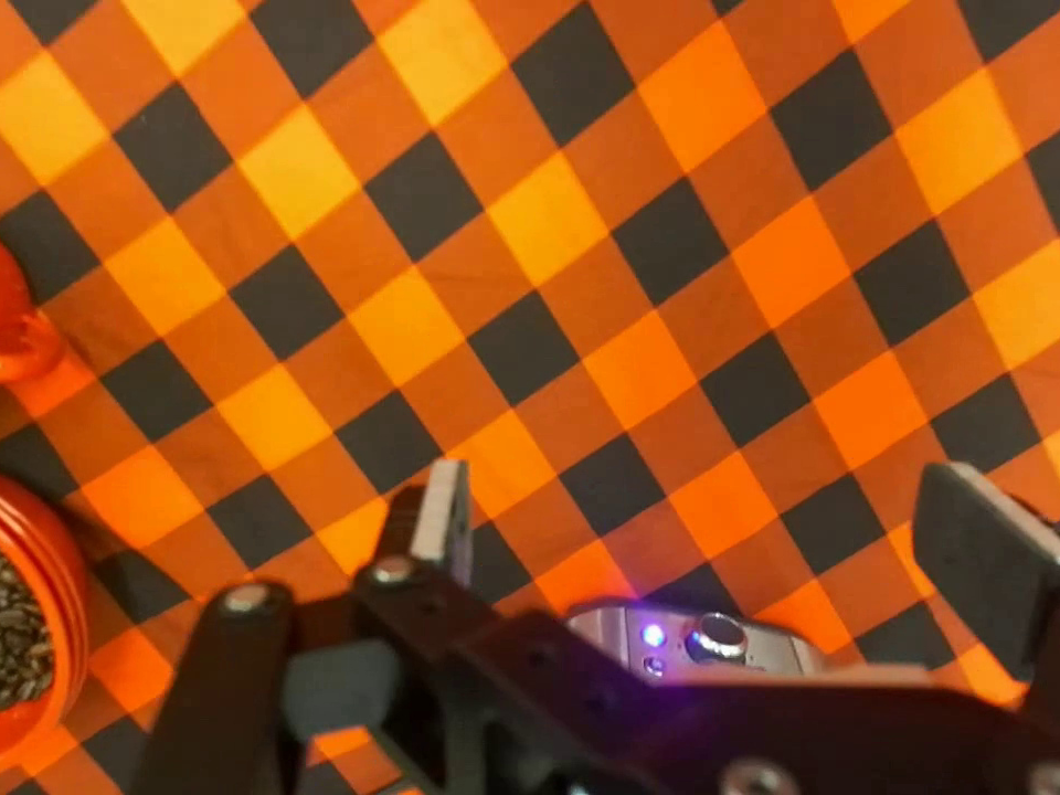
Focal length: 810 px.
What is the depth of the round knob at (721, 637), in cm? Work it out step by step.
True size ≈ 2.7 cm
Endpoints: (688, 637), (746, 637)
Size in the image = 746 − 688 = 58 px
Distance from the camera = focal length × true size / size in the image = 810 × 2.7 / 58 = 37.7 cm
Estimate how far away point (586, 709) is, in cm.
8.5
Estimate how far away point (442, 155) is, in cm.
35.1
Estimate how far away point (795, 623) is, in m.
0.414
